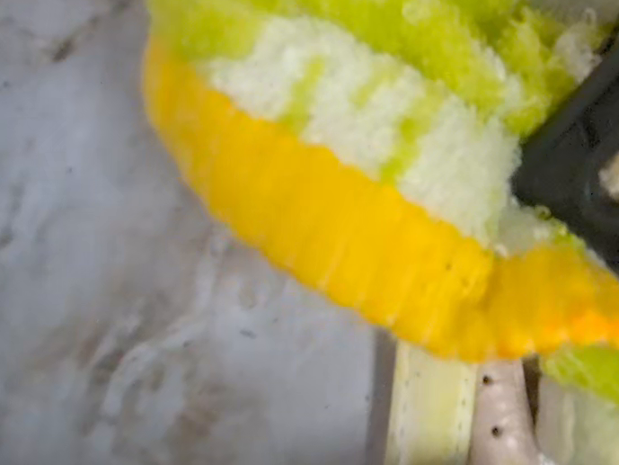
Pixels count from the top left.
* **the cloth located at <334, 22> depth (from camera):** 79 millimetres
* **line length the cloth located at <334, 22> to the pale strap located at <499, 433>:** 66 millimetres
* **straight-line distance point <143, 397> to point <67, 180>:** 31 millimetres
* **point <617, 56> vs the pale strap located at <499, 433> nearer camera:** point <617, 56>
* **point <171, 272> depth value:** 98 millimetres
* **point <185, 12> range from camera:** 79 millimetres
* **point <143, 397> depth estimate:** 98 millimetres
